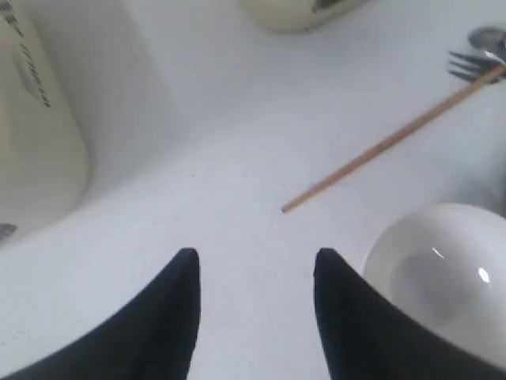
To tow the white bowl seen at (436, 264) toward the nearer side edge of the picture, do you pull it right?
Answer: yes
As a diptych made by cutting this image in two, which panel omits the metal fork seen at (475, 66), right or left?
Answer: left
